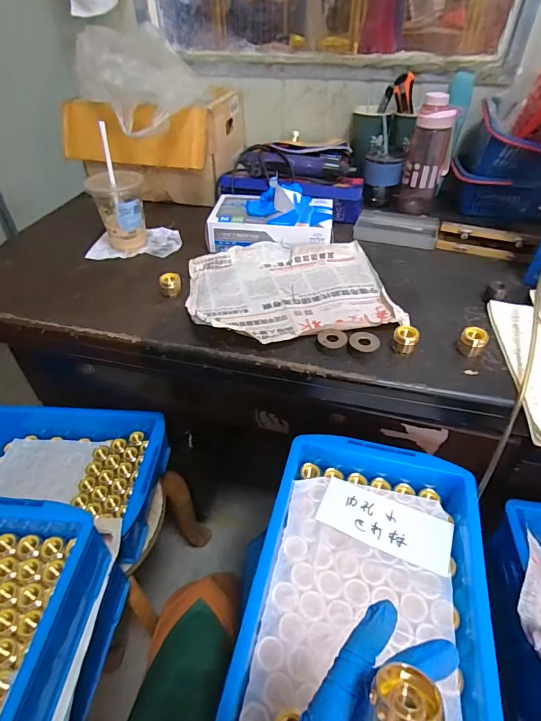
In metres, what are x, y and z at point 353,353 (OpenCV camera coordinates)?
(0.109, -0.009, 0.535)

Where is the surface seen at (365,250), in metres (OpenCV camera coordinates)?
(0.170, -0.197, 0.726)

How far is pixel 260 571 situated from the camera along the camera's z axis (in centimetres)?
44.4

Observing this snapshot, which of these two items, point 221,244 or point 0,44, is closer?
point 221,244

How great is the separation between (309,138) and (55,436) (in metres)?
0.864

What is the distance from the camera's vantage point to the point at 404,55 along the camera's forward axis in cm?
84.1

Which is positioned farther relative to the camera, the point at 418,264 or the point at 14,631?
the point at 418,264

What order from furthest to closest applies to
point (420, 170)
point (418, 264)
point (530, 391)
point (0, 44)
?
point (0, 44)
point (420, 170)
point (418, 264)
point (530, 391)

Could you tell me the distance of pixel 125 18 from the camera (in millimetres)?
881

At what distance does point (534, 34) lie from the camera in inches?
29.66

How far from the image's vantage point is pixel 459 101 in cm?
80.2

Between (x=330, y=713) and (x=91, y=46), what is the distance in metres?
1.109

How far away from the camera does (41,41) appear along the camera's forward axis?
44.61 inches

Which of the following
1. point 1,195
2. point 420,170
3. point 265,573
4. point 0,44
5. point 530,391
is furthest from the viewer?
point 1,195

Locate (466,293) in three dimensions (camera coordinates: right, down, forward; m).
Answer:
(0.311, -0.107, 0.643)

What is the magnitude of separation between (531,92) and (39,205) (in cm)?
142.0

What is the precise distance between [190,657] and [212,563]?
25.71 inches

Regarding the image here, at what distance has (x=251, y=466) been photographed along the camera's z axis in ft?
3.723

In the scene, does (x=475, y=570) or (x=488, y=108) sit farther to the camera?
(x=488, y=108)

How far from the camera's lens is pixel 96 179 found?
2.221ft

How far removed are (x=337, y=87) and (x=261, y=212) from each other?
406mm

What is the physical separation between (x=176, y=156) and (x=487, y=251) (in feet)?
1.995

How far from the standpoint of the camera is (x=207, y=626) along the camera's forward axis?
51.2 cm
